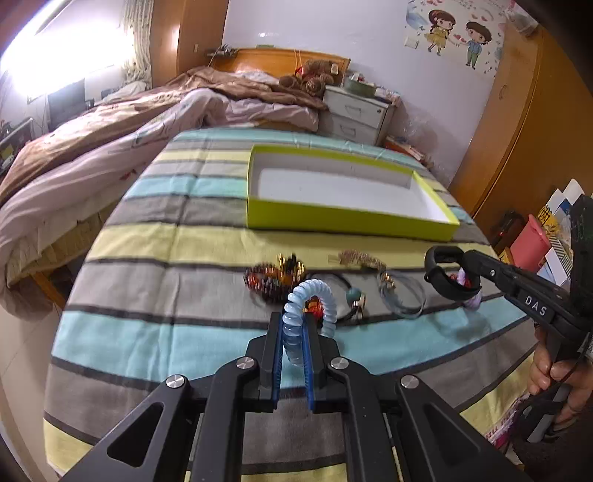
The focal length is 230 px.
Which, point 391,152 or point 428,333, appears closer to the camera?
point 428,333

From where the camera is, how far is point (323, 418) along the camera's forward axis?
11.7 centimetres

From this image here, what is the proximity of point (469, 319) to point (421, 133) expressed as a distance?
166.2 centimetres

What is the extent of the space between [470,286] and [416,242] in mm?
101

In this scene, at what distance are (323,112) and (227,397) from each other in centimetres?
148.0

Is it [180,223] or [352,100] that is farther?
[352,100]

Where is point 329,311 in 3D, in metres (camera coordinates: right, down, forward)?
(0.021, 0.030, 0.128)

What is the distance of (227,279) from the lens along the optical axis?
0.178 metres

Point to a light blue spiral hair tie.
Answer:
(315, 296)

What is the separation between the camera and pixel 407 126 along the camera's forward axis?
1.282m

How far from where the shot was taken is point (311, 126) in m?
1.154

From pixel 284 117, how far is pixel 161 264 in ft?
3.476

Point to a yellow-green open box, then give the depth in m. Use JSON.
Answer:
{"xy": [344, 219], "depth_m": 0.224}

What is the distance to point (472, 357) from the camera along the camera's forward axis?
0.155m

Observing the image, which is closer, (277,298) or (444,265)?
(277,298)

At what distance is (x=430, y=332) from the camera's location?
17.2cm

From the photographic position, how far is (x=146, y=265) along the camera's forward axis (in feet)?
0.542

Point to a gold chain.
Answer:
(360, 259)

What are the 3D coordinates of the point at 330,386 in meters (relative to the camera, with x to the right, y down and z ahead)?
(0.012, 0.042, 0.067)

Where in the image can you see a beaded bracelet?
(267,279)

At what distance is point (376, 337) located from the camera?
0.163 meters
